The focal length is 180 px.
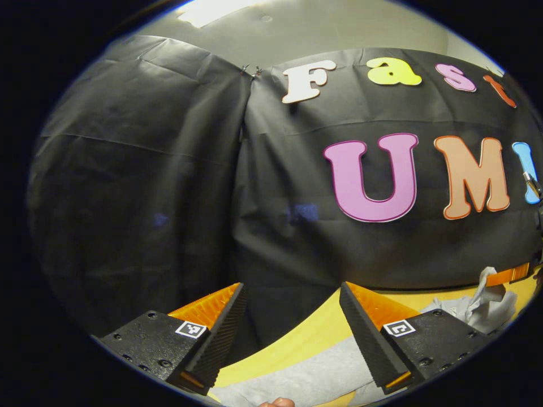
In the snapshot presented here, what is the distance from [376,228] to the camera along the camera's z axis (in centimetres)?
50.1

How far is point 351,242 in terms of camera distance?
1.825ft

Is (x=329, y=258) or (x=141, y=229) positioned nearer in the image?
(x=141, y=229)

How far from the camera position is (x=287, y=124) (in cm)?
68.0

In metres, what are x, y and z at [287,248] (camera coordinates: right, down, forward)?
(0.060, 0.197, 0.675)

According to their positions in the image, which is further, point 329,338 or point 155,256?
point 155,256

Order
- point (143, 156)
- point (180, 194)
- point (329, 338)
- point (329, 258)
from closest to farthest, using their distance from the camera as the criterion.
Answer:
point (329, 338) < point (143, 156) < point (180, 194) < point (329, 258)

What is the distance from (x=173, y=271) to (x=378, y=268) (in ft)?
2.180

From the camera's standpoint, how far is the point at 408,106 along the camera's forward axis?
0.417 m

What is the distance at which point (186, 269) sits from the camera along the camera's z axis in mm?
496

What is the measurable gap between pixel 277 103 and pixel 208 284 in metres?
0.888

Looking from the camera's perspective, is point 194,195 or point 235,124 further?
point 235,124

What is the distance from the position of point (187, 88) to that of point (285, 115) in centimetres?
43.3

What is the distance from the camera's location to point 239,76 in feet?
2.437

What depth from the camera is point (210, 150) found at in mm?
601

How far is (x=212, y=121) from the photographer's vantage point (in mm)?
599

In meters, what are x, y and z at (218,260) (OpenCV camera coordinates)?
(-0.201, 0.237, 0.624)

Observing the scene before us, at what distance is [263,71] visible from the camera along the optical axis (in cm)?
80.0

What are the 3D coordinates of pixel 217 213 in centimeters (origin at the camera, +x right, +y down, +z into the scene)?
(-19.7, 4.0, 63.6)

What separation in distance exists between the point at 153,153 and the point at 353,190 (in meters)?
0.638

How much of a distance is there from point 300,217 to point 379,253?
320 mm

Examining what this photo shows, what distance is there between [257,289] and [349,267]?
1.284 feet

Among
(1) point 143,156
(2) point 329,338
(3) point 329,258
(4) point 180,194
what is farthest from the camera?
(3) point 329,258
